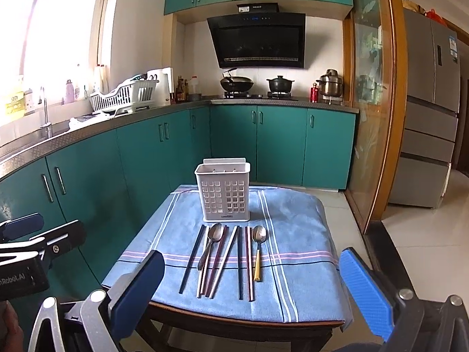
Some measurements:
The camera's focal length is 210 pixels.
What's the distance to the white basket at [222, 179] from the camera position?
I'd estimate 54.3 cm.

What's the distance to the white chopstick at [234, 232] from the camera position?
I'd estimate 55.7 cm.

What's the distance to the blue striped cloth from the camera position?
I'd estimate 39.2 cm.

Set the gripper width for the white basket at [222, 179]: how wide is it?
Something like 13.5 cm.

If you measured straight from the white chopstick at [234, 232] to the blue striped cloth at [302, 287] with a ruler, what would you get?
About 24.2 cm, straight-line.

